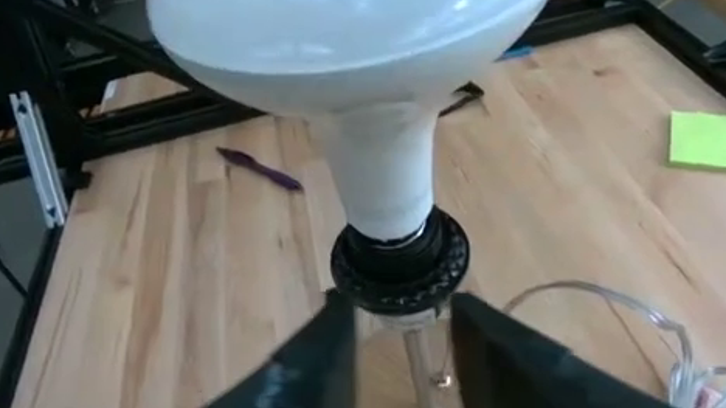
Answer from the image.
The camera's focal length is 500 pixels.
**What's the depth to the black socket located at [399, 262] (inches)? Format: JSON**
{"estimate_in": 7.7}

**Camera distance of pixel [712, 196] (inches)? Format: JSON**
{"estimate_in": 17.4}

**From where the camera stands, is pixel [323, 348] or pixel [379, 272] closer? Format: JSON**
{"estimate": "pixel [323, 348]"}

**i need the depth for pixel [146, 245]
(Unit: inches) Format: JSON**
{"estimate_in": 20.3}

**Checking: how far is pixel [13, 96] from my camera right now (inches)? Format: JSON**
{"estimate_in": 22.0}

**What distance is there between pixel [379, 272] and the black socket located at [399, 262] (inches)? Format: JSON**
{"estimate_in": 0.4}

